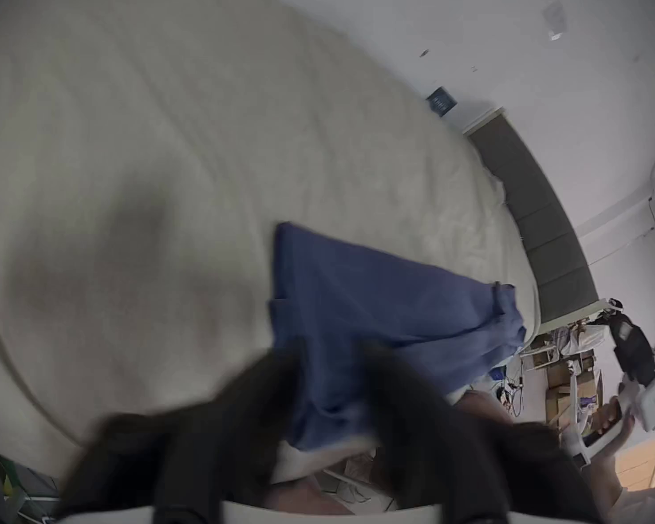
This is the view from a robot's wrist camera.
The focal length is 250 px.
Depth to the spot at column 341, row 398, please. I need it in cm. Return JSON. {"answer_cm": 17.5}
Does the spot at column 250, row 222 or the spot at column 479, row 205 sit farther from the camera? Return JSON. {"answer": "spot at column 479, row 205"}
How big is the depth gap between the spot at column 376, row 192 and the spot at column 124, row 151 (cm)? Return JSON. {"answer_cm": 18.5}
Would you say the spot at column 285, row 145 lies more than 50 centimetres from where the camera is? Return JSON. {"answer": false}
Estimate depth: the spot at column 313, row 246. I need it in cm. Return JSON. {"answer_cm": 21.1}
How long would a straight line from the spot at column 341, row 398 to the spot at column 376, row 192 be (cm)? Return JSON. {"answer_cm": 24.8}
